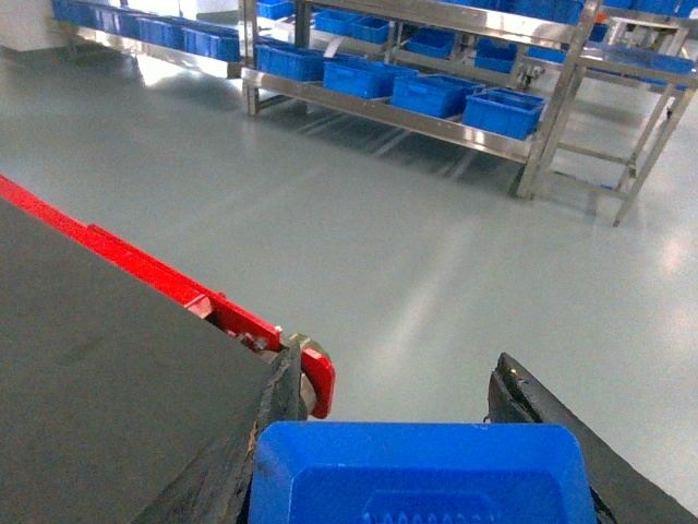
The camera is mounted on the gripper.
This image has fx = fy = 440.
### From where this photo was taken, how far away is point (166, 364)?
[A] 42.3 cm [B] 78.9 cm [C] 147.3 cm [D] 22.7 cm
[A] 42.3 cm

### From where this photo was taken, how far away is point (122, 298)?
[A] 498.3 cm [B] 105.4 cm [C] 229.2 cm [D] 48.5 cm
[D] 48.5 cm

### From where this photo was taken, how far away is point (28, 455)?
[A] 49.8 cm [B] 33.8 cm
[B] 33.8 cm

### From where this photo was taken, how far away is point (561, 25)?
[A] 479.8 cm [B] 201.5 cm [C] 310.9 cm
[B] 201.5 cm

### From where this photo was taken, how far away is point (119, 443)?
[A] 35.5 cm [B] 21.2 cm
[A] 35.5 cm

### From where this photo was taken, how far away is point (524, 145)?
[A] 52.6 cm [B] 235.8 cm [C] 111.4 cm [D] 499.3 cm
[B] 235.8 cm

